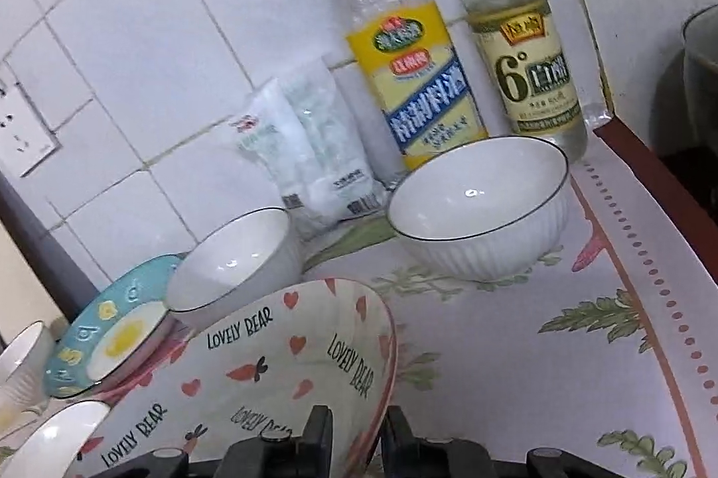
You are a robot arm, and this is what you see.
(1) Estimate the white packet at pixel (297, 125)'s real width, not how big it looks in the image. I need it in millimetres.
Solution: approx. 85 millimetres
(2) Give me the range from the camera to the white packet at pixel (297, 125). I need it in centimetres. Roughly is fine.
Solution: approx. 40 centimetres
